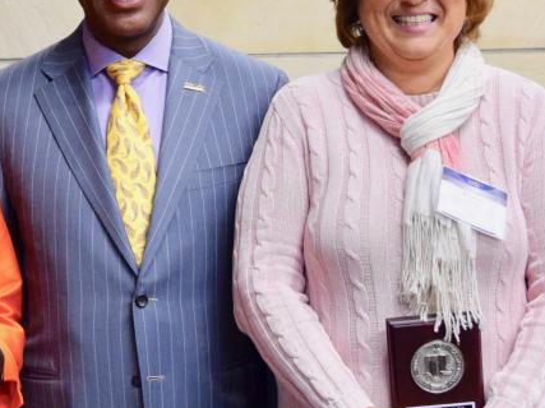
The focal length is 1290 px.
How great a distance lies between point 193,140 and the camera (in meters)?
2.56

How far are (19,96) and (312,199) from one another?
2.16 feet

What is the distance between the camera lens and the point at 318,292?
2.40m

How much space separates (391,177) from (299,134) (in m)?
0.19

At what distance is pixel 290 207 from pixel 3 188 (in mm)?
609

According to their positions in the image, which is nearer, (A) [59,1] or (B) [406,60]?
(B) [406,60]

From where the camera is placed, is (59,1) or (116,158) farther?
(59,1)

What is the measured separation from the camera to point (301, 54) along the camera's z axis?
15.0 feet

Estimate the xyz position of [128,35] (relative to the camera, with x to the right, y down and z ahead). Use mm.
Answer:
(-292, -343, 2591)

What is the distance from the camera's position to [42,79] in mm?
2622

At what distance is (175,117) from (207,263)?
30 centimetres

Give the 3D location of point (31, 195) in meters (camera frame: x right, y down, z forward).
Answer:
(-0.48, -0.02, 2.53)

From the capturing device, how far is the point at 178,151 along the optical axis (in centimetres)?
254

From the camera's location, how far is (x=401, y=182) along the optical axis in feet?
7.76

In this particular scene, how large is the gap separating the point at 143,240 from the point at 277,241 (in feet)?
0.97

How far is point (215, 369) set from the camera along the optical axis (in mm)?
2549

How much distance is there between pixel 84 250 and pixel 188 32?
0.55m

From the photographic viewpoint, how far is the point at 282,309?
2325 mm

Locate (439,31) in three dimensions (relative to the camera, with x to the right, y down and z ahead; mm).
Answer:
(306, -320, 2410)

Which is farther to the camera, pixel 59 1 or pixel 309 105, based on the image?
pixel 59 1

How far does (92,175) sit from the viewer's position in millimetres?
2505
